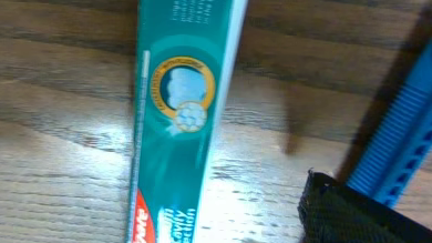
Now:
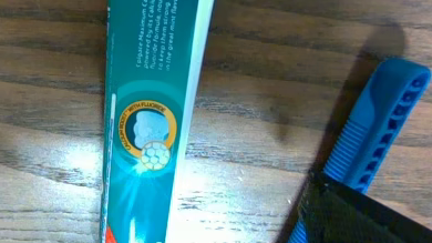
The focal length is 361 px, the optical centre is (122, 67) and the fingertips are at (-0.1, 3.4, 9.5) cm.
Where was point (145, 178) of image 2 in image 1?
[179, 140]
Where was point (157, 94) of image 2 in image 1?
[195, 50]
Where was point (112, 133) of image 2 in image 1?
[144, 93]
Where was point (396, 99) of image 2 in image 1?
out of view
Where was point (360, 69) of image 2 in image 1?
[421, 29]
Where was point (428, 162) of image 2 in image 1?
out of view
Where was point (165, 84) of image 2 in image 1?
[203, 39]
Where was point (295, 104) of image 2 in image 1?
[343, 68]
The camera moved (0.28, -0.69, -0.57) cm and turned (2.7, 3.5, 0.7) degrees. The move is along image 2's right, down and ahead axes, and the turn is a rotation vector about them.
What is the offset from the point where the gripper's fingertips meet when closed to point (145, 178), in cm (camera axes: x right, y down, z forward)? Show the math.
Match in image 1: (179, 140)
Lens distortion: small
Corrected for the turn = (179, 140) rotated by (-2.7, -3.5, -0.7) degrees = (158, 157)
Parallax in y = 157 - 178 = -21 px
Pixels from centre = 157 - 67 = 90 px
Depth = (focal length * move down - pixels from centre * move ahead) / parallax = (361 * (-0.69) - 90 * (-0.57)) / (-21) = (-249.09 - (-51.3)) / (-21) = -197.79 / (-21) = 9.4 cm
Right of the camera = (x - centre x) * depth / focal length = (145 - 122) * 9.4 / 361 = 0.6 cm
Down from the camera = (y - centre y) * depth / focal length = (178 - 67) * 9.4 / 361 = 2.9 cm
From the fingertips = (right, down, depth) - fingertips = (0.6, 2.9, 9.4) - (-0.1, 3.4, 9.5) = (0.7, -0.5, -0.1) cm
Between the fingers? yes
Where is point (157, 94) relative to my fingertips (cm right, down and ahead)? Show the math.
Match in image 1: (195, 50)
Lens distortion: small
Corrected for the turn = (195, 50) rotated by (-2.7, -3.5, -0.7) degrees = (172, 66)
Parallax in y = 66 - 94 = -28 px
Pixels from centre = 66 - 67 = -1 px
Depth = (focal length * move down - pixels from centre * move ahead) / parallax = (361 * (-0.69) - (-1) * (-0.57)) / (-28) = (-249.09 - 0.57) / (-28) = -249.66 / (-28) = 8.9 cm
Right of the camera = (x - centre x) * depth / focal length = (157 - 122) * 8.9 / 361 = 0.9 cm
Down from the camera = (y - centre y) * depth / focal length = (94 - 67) * 8.9 / 361 = 0.7 cm
From the fingertips = (right, down, depth) - fingertips = (0.9, 0.7, 8.9) - (-0.1, 3.4, 9.5) = (1.0, -2.7, -0.6) cm
Between the fingers? no
